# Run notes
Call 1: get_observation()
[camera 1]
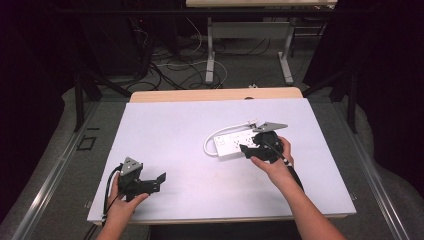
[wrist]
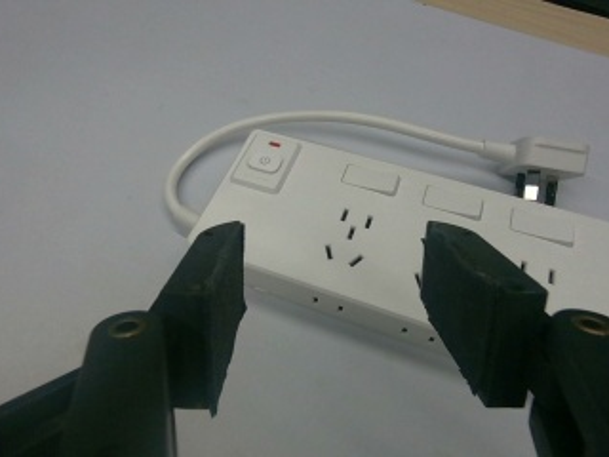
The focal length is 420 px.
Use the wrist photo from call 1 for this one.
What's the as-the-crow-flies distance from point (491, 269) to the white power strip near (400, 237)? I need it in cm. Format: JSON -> {"estimate_cm": 12.6}
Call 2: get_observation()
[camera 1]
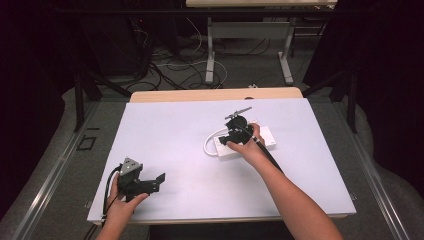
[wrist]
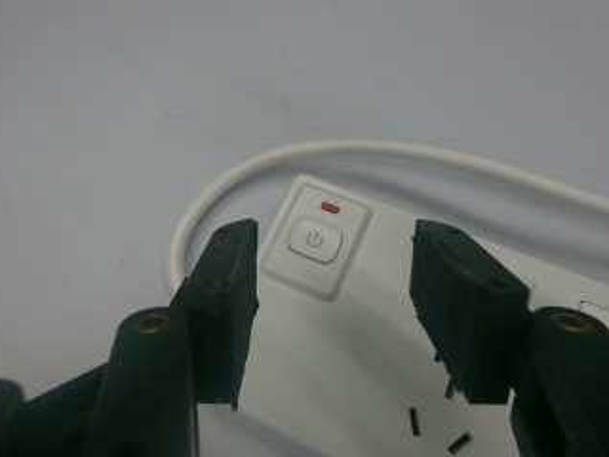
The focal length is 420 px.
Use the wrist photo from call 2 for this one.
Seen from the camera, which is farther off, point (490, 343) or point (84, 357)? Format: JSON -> {"estimate": "point (84, 357)"}
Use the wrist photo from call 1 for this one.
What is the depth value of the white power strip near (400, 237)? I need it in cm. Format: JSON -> {"estimate_cm": 20.4}
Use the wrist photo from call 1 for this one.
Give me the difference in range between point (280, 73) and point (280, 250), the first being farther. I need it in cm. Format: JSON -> {"estimate_cm": 10.9}
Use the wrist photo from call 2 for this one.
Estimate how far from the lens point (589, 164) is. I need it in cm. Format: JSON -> {"estimate_cm": 17.7}
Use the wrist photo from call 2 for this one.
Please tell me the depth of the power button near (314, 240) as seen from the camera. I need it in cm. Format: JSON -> {"estimate_cm": 14.6}
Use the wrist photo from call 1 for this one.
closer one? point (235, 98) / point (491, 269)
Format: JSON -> {"estimate": "point (491, 269)"}
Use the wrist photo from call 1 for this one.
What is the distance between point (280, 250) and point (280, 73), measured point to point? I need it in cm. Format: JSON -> {"estimate_cm": 16.8}
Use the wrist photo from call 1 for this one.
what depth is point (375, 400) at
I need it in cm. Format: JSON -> {"estimate_cm": 18.8}
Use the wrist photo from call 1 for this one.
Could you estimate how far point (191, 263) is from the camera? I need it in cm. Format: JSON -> {"estimate_cm": 8.0}
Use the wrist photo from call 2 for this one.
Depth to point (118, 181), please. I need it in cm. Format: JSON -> {"estimate_cm": 19.6}
